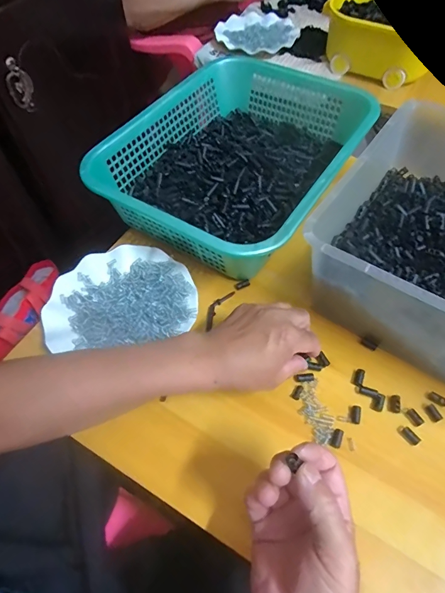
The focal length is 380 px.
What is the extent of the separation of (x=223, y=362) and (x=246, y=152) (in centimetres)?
36.1

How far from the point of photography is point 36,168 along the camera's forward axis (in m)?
0.76

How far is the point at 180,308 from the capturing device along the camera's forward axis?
45.8 cm

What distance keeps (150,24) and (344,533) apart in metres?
1.06

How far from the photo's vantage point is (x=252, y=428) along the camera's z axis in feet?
1.32

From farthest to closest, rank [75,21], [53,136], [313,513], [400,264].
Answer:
[53,136] > [75,21] > [400,264] > [313,513]

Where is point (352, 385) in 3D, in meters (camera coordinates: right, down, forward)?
(0.147, 0.100, 0.422)

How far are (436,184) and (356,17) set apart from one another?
0.45m

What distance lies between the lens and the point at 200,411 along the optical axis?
1.342 ft

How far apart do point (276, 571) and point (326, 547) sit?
0.168 feet

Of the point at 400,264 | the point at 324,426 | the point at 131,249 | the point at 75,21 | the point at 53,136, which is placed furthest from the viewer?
the point at 53,136

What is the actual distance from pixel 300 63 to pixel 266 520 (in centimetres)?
86.5

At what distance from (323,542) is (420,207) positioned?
41.6 cm

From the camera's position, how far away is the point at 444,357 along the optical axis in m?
0.42

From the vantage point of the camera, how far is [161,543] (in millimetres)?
433

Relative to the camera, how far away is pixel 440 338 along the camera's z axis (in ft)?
1.41

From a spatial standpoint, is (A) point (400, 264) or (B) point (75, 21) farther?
(B) point (75, 21)

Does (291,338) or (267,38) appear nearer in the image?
(291,338)

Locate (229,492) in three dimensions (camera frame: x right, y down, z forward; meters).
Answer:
(0.006, 0.193, 0.369)

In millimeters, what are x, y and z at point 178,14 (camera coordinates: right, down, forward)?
(-106, -676, 900)

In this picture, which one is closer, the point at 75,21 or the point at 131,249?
the point at 131,249

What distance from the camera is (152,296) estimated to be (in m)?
0.47

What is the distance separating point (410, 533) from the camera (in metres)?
0.34
